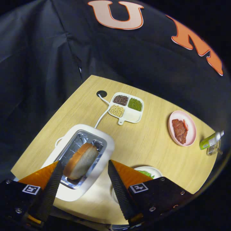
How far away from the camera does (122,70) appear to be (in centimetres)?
69.9

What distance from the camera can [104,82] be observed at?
2.037ft

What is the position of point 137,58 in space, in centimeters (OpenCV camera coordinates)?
(15.9, -38.9, 54.3)

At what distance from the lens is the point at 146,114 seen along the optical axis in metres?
0.501

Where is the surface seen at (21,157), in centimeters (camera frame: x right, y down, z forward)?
(-39.5, 22.1, 28.7)

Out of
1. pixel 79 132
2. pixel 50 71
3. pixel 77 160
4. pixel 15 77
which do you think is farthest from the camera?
pixel 50 71

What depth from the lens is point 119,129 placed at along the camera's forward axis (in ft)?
1.440

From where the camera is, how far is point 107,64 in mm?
729

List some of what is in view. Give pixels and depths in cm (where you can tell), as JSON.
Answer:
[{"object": "desk", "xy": [149, 141], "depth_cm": 42.2}, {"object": "toaster", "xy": [101, 157], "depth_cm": 20.6}, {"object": "leafy greens", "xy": [145, 173]}]

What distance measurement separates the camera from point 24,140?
604 mm

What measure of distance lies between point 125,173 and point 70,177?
0.366 feet

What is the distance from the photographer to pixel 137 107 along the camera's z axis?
0.499m

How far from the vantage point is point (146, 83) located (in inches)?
26.29

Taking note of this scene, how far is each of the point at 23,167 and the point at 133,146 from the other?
1.592 feet

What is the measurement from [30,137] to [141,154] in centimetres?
86.2

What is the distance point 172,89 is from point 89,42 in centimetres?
68.1

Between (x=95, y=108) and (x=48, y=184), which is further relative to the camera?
(x=95, y=108)

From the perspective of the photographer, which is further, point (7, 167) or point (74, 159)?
point (7, 167)
